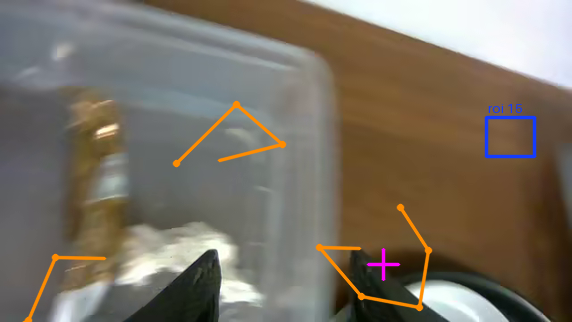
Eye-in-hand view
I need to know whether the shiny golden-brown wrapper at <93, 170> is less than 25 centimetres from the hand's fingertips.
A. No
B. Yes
B
